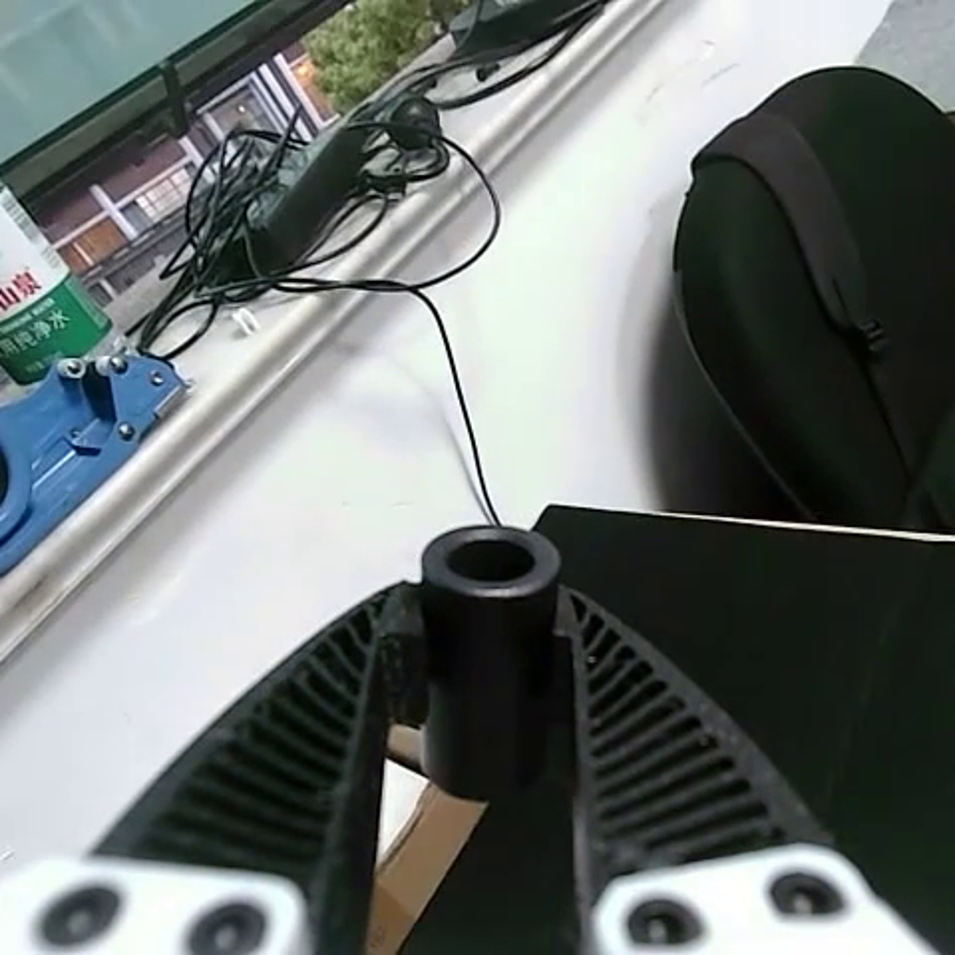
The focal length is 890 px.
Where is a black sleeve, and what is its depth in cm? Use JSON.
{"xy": [492, 687], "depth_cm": 12.6}
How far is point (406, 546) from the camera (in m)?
0.65
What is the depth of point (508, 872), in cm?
50.3
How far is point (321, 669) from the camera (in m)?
0.11
